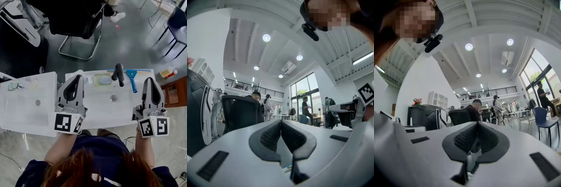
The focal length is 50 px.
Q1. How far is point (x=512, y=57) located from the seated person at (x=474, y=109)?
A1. ~6.12 m

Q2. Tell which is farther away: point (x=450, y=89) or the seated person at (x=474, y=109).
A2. That's point (x=450, y=89).

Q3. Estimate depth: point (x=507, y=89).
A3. I'd estimate 5.57 m.

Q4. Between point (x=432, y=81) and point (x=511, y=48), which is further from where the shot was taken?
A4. Probably point (x=511, y=48).

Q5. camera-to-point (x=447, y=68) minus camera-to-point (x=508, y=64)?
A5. It's 1.73 m deeper.

